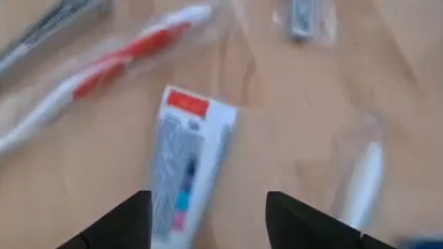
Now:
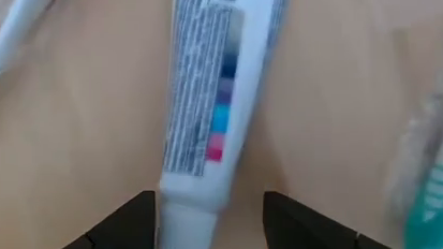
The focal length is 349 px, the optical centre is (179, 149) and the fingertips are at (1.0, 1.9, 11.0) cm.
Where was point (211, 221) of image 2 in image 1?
out of view
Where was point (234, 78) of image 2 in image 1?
[194, 177]
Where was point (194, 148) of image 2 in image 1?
[163, 219]
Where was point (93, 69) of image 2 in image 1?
[88, 156]
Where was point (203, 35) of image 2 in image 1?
[174, 148]
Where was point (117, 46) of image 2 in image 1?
[108, 144]
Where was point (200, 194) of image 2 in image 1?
out of view
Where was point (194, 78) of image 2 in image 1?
[167, 173]
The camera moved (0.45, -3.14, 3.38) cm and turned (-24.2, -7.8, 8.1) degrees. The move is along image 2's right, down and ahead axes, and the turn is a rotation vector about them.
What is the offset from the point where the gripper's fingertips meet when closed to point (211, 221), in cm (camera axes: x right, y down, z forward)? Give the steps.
Match in image 1: out of view, so can't triangulate
Estimated depth ≈ 9.2 cm
Right of the camera = (x - centre x) * depth / focal length = (211 - 179) * 9.2 / 349 = 0.8 cm
Down from the camera = (y - centre y) * depth / focal length = (221 - 149) * 9.2 / 349 = 1.9 cm
From the fingertips = (right, down, depth) - fingertips = (0.8, 1.9, 9.2) - (1.0, 1.9, 11.0) = (-0.2, 0.0, -1.8) cm
If I closed now, would that point be between the fingertips? yes
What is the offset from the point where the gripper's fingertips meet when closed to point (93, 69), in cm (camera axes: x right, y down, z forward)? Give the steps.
Match in image 1: (88, 156)
Lens distortion: small
With the camera's turn undone = (88, 156) rotated by (24.2, 7.8, -8.1) degrees = (124, 13)
Disparity in y = 13 - 69 = -56 px
Pixels from centre = 13 - 149 = -136 px
Depth = (focal length * move down - pixels from centre * move ahead) / disparity = (349 * (-3.14) - (-136) * 3.38) / (-56) = (-1095.86 - (-459.68)) / (-56) = -636.18 / (-56) = 11.4 cm
Right of the camera = (x - centre x) * depth / focal length = (93 - 179) * 11.4 / 349 = -2.8 cm
Down from the camera = (y - centre y) * depth / focal length = (69 - 149) * 11.4 / 349 = -2.6 cm
From the fingertips = (right, down, depth) - fingertips = (-2.8, -2.6, 11.4) - (1.0, 1.9, 11.0) = (-3.8, -4.5, 0.4) cm
If I closed now, would that point be between the fingertips? no
